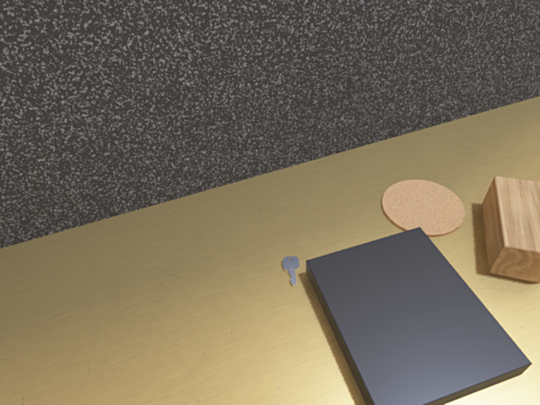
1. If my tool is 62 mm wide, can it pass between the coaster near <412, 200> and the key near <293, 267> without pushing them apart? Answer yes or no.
Yes
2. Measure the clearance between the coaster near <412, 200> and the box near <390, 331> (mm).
Roughly 9 mm
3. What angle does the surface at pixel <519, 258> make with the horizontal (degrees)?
Roughly 90°
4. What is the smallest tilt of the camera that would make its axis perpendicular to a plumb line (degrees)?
Roughly 44°
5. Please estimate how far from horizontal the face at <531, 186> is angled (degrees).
Roughly 0°
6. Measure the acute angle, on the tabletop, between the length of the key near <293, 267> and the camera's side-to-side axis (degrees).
Roughly 86°
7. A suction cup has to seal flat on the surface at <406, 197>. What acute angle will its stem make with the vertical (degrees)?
Roughly 0°
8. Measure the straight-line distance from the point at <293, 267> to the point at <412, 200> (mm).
Roughly 189 mm
